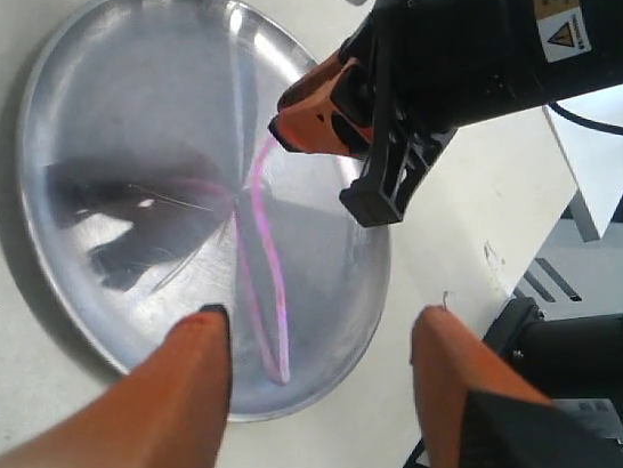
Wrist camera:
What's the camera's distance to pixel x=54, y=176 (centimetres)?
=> Around 27 cm
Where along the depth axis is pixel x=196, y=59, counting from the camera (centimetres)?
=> Around 35 cm
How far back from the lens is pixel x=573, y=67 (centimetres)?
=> Around 20 cm
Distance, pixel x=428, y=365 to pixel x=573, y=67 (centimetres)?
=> Around 15 cm
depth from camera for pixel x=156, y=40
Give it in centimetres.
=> Around 33 cm
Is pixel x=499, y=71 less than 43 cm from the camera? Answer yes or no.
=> Yes
